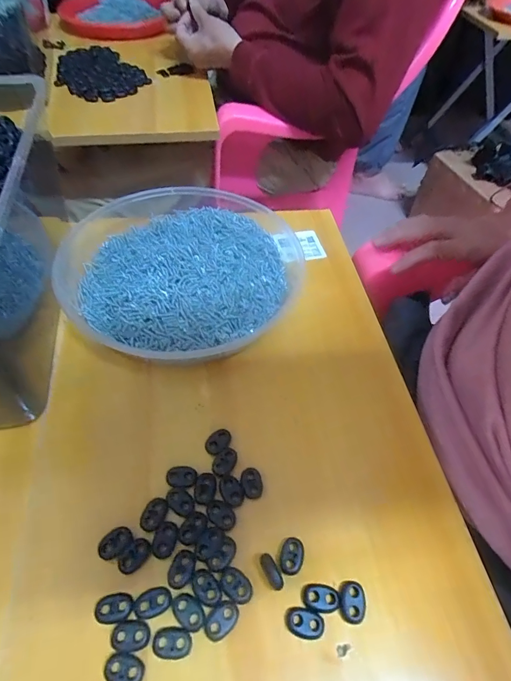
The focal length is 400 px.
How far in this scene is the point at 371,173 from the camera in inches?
52.46

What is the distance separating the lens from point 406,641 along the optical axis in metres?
0.245

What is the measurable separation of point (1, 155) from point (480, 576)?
473 mm

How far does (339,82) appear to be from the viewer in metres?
0.583

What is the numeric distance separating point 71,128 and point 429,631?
0.828 meters

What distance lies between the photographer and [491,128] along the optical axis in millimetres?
1344

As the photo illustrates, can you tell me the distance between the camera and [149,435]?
0.319 metres

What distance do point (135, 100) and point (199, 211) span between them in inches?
15.30

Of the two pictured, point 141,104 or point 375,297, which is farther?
point 141,104

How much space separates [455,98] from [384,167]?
1.766 ft

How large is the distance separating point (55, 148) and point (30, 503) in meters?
0.524

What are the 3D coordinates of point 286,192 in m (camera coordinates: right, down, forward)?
(0.064, -0.309, 0.835)

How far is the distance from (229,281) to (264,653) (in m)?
0.289

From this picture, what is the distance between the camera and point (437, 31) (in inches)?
24.13

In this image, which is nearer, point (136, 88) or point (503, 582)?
point (503, 582)

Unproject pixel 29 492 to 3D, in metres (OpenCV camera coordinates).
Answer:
(-0.162, 0.109, 0.288)

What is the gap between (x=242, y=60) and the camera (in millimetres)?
656

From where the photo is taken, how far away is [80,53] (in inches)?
29.92

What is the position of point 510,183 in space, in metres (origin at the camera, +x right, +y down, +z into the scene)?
(0.661, -0.409, 1.040)

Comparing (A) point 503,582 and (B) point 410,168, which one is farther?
(B) point 410,168

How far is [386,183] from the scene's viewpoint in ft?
4.490

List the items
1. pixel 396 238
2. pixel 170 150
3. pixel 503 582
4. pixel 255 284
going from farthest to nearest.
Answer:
pixel 170 150 → pixel 396 238 → pixel 255 284 → pixel 503 582

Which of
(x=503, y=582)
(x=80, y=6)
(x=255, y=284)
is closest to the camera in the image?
(x=503, y=582)
